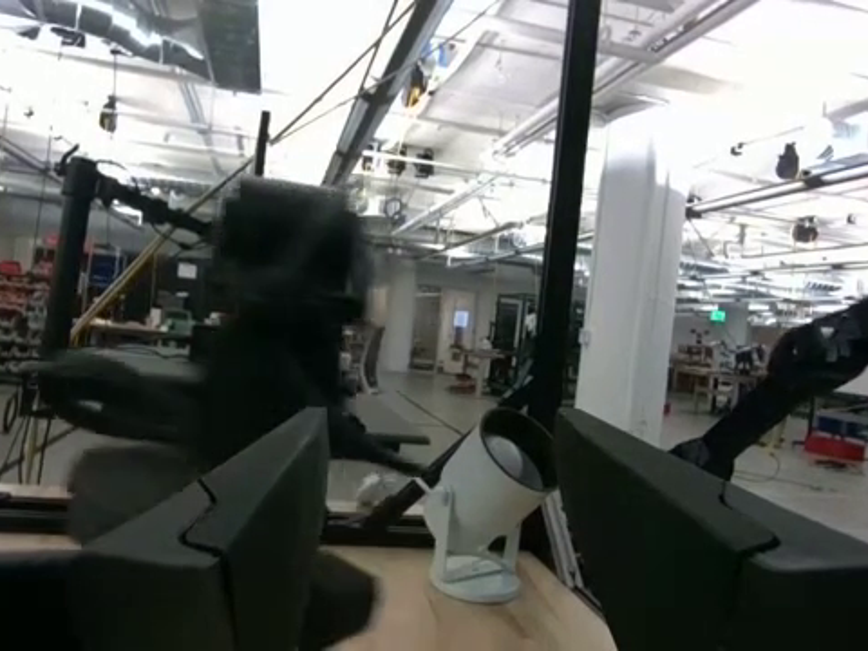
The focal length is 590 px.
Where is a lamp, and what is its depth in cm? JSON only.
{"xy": [500, 478], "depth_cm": 60.3}
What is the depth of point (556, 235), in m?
0.808
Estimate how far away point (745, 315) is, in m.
5.225
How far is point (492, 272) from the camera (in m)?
5.347
